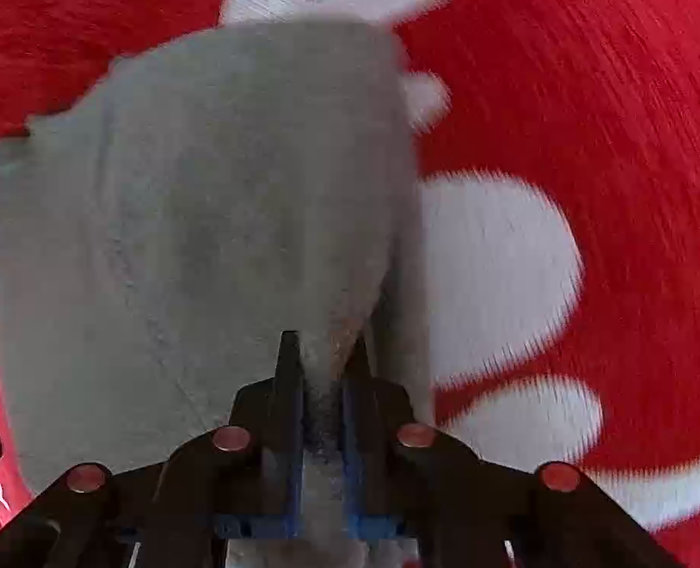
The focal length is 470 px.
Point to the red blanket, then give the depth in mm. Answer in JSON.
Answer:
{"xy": [676, 11], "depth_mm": 111}

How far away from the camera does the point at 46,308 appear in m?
0.191

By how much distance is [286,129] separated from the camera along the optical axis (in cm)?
13.5

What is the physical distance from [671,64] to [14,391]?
1.046 feet

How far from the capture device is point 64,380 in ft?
0.606

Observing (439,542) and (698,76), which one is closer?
(439,542)

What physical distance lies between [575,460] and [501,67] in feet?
0.416

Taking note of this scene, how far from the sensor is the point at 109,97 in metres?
0.174

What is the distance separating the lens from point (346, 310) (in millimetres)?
122

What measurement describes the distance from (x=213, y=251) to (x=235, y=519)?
3.76 inches

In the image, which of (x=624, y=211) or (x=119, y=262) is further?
(x=119, y=262)

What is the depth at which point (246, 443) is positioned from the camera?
0.082 m

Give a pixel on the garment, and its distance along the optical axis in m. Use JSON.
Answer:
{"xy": [207, 211], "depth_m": 0.147}

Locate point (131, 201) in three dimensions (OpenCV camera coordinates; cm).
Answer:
(-8.2, -3.0, 16.3)

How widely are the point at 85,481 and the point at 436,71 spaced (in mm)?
149

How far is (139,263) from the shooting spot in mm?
162

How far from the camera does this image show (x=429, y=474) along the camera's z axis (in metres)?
0.076

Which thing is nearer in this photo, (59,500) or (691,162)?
(59,500)

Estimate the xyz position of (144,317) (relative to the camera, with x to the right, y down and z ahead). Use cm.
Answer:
(-7.5, 1.4, 16.3)
